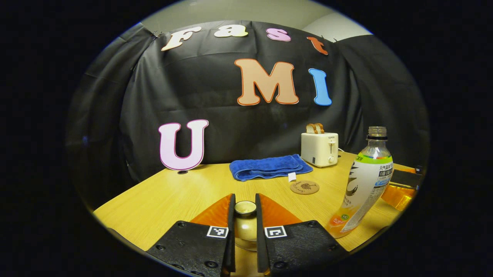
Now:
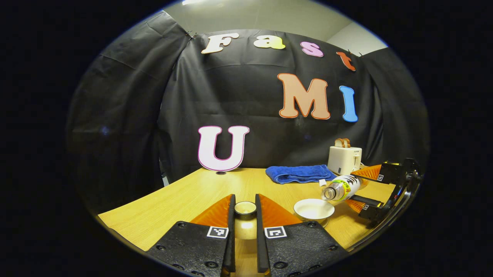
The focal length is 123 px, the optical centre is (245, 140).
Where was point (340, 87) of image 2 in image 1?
[309, 69]
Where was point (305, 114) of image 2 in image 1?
[268, 100]
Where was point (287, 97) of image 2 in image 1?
[246, 83]
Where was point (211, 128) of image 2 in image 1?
[170, 126]
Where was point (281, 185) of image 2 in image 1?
[242, 182]
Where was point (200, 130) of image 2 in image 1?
[160, 128]
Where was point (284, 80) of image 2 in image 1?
[241, 66]
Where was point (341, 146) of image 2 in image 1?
[313, 132]
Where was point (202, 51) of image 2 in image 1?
[162, 49]
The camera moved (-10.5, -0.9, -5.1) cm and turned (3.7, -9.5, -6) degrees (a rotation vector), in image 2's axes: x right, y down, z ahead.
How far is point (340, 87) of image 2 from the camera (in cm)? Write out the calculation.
In image 1: (309, 69)
Lens distortion: too large to triangulate
Depth ≈ 62.6 cm
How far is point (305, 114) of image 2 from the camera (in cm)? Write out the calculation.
In image 1: (268, 100)
Lens distortion: too large to triangulate
Depth ≈ 65.0 cm
